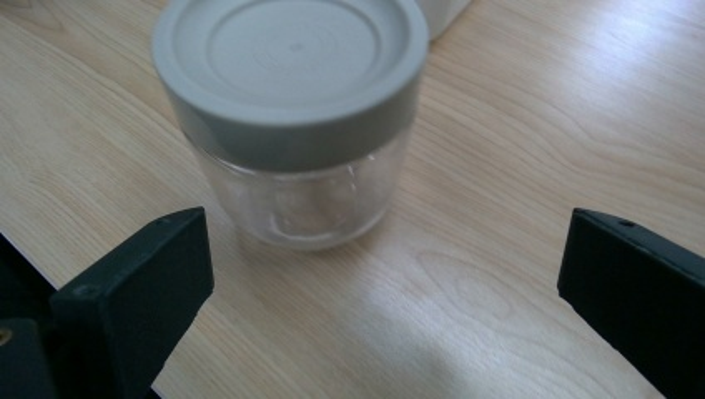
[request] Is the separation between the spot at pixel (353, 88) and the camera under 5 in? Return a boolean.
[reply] True
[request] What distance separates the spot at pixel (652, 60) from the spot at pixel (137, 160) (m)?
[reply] Approx. 0.32 m.
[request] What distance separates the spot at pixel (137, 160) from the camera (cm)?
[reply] Approx. 18 cm.
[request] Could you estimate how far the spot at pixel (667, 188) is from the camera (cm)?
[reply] Approx. 18 cm.
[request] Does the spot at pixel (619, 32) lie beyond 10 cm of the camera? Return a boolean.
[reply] True
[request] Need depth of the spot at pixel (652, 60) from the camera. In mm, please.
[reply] Approx. 240 mm.
